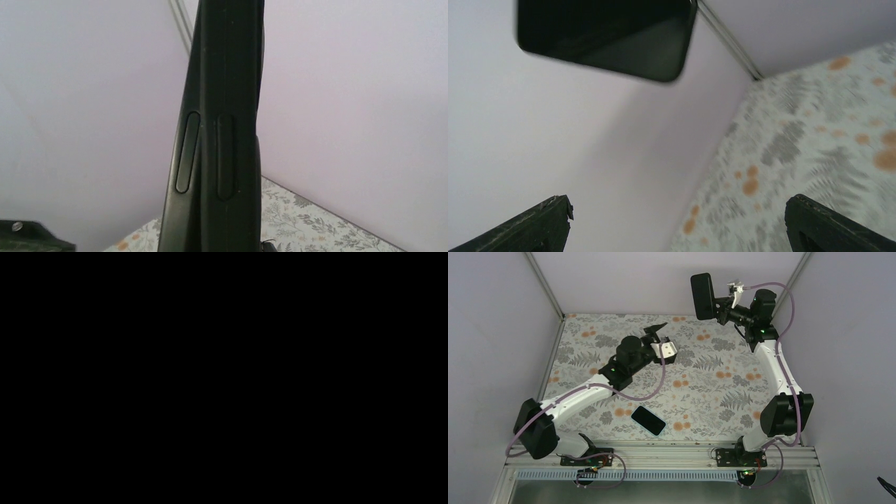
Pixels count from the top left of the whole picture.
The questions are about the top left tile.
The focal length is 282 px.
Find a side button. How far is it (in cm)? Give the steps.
Location: (184, 164)
Edge pixels: (180, 193), (195, 112)
Size in pixels = sqrt((195 - 180)^2 + (193 - 112)^2) = 82 px
Real size ≈ 1.9 cm
Depth = focal length * real size / size in pixels = 282 * 1.9 / 82 = 6.5 cm
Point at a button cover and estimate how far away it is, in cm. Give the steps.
Location: (227, 157)
Edge pixels: (226, 115), (226, 199)
Size in pixels = 199 - 115 = 84 px
Real size ≈ 1.7 cm
Depth = focal length * real size / size in pixels = 282 * 1.7 / 84 = 5.7 cm
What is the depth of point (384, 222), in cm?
52.9
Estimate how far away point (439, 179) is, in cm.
38.8
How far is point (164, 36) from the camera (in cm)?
75.4
